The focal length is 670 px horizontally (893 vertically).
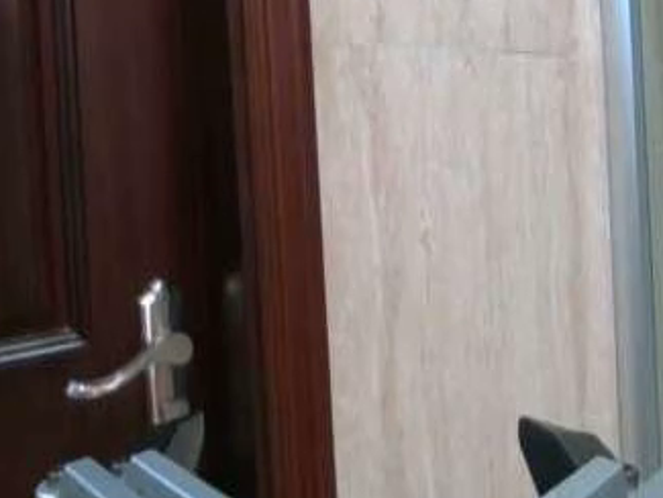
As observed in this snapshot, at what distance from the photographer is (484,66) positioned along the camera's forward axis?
0.77 meters

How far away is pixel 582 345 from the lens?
869 millimetres

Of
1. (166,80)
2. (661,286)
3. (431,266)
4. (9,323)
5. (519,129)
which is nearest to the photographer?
(9,323)

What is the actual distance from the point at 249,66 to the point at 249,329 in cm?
18.1

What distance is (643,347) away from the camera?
35.38 inches

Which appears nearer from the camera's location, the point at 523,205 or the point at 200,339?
the point at 200,339

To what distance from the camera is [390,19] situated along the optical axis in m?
0.70

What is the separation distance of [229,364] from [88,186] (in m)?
0.18

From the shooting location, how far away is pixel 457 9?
29.52 inches

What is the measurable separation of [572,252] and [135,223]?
0.55 m

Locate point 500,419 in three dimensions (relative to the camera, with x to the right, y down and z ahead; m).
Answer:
(0.199, 0.149, 0.791)

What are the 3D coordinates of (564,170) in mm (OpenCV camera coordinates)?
(298, -77, 849)

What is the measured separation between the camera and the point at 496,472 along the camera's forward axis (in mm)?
790

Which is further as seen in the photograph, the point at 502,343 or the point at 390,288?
the point at 502,343

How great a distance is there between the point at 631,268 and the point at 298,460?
0.54m

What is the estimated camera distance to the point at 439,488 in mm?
742

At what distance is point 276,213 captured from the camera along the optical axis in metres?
0.61

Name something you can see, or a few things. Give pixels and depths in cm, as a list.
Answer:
- door handle [139, 362]: 60.9 cm
